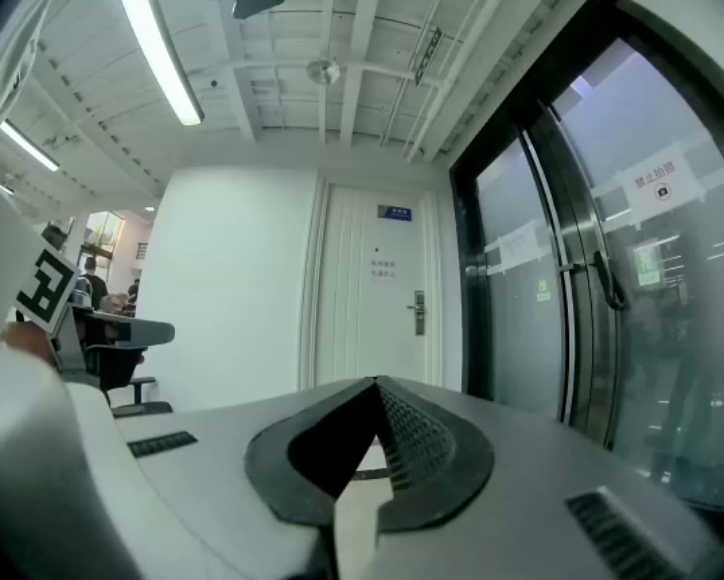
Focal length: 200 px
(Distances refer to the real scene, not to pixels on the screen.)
Measured point to point, the spot at (397, 347) and the spot at (521, 257) are one hundred three centimetres apart.
Measured point to point, the spot at (277, 342) and the spot at (220, 275) are sixty-three centimetres apart.
Measured point to point, the spot at (411, 167) and the spot at (287, 259) are one hundred thirty-four centimetres apart.
Comparing the spot at (521, 257) with the spot at (287, 259), the object at greater depth is the spot at (287, 259).
The spot at (220, 275) sits one hundred thirty centimetres from the camera.
